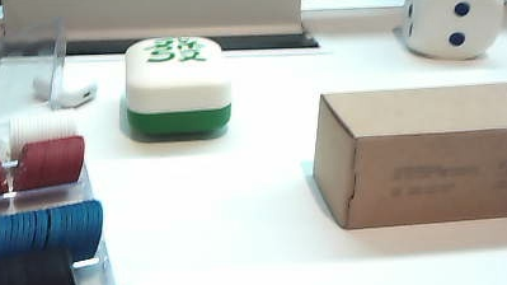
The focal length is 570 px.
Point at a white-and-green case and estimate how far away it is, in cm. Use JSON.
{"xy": [177, 85], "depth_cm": 44.7}
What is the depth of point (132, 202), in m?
0.398
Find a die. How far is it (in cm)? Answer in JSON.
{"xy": [452, 13], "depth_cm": 59.1}
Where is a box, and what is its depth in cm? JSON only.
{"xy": [450, 150], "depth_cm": 35.2}
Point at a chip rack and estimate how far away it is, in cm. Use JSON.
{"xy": [32, 265], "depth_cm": 28.8}
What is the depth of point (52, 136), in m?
0.411
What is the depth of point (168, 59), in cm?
47.0
